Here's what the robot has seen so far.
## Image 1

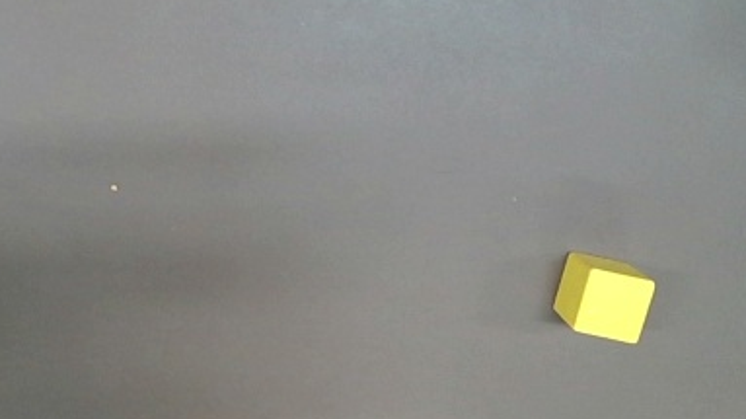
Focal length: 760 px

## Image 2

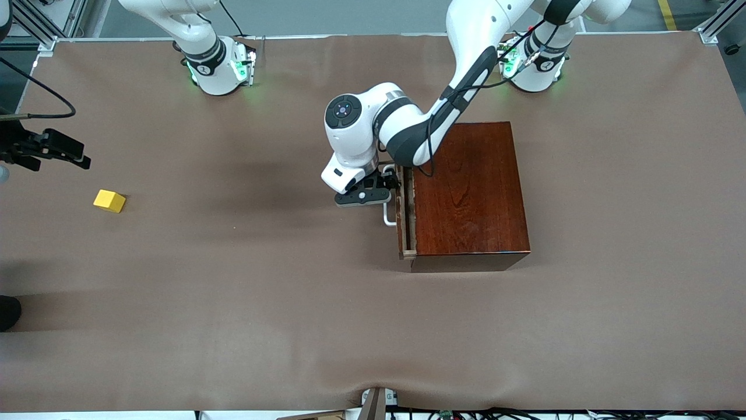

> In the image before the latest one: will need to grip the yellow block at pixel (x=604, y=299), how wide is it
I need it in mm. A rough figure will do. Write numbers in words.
sixty-seven millimetres
